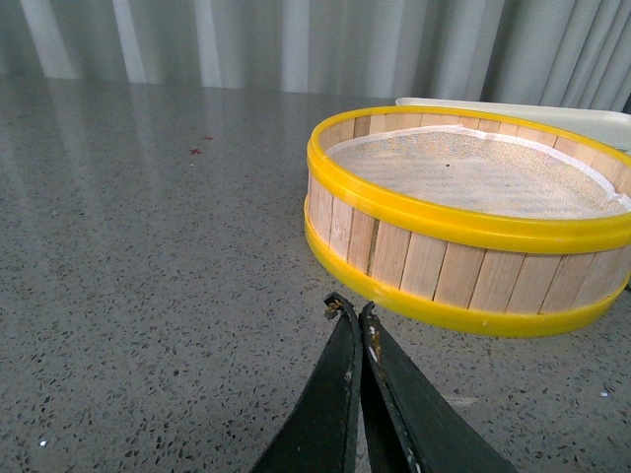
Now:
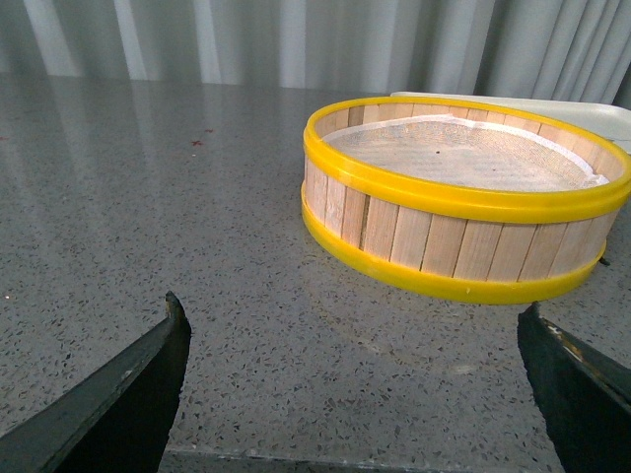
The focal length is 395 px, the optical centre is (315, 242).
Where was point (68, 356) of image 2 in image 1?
[47, 399]
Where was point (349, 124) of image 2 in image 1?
[354, 135]
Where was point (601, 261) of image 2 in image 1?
[626, 288]
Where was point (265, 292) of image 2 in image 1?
[265, 322]
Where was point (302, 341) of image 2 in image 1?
[304, 381]
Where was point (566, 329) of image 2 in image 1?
[592, 367]
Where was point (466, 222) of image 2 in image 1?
[485, 251]
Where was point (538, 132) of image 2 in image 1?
[554, 145]
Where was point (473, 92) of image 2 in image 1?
[480, 97]
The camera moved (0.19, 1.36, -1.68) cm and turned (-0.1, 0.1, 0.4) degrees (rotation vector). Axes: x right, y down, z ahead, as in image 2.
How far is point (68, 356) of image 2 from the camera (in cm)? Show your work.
In image 1: (47, 399)
Lens distortion: small
Corrected for the turn = (47, 399) rotated by (0.1, -0.1, -0.4) degrees = (47, 400)
Disparity in y = 400 − 356 = 44 px
Pixels from centre = 400 − 242 = 158 px
Depth = (focal length × move down − pixels from centre × move ahead) / disparity = (395 × 1.36 − 158 × (-1.68)) / 44 = (537.2 − (-265.44)) / 44 = 802.64 / 44 = 18.2 cm
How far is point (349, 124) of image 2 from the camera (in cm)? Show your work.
In image 1: (354, 135)
Lens distortion: small
Corrected for the turn = (354, 135) rotated by (0.1, -0.1, -0.4) degrees = (353, 134)
Disparity in y = 134 − 124 = 10 px
Pixels from centre = 134 − 242 = -108 px
Depth = (focal length × move down − pixels from centre × move ahead) / disparity = (395 × 1.36 − (-108) × (-1.68)) / 10 = (537.2 − 181.44) / 10 = 355.76 / 10 = 35.6 cm
